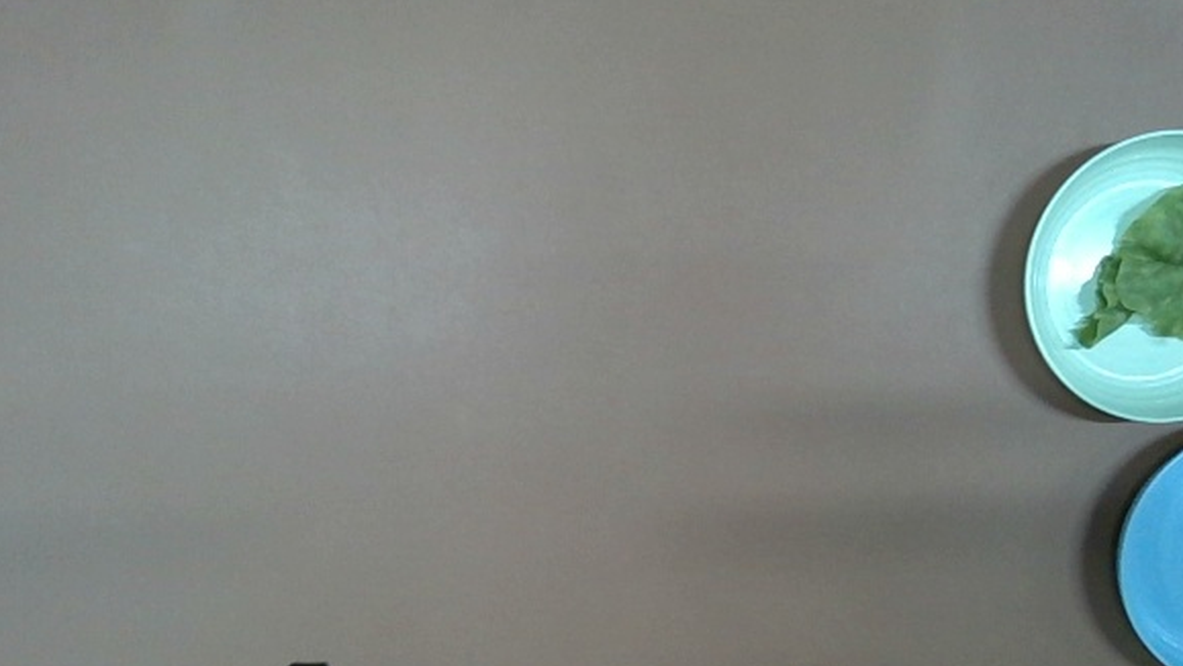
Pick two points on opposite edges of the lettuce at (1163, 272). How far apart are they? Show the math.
Physical size ~ 10.1 cm
Endpoints: (1162, 193), (1165, 338)
Size in the image = sqrt((1165 - 1162)**2 + (338 - 193)**2) = 145 px
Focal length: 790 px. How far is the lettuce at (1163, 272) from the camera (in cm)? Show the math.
Depth = focal length * physical size / size in the image = 790 * 10.1 / 145 = 55.0 cm
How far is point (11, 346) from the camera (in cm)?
55.9
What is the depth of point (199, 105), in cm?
54.5
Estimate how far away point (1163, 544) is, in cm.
57.2
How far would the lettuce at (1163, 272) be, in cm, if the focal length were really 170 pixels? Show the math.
Depth = focal length * physical size / size in the image = 170 * 10.1 / 145 = 11.8 cm
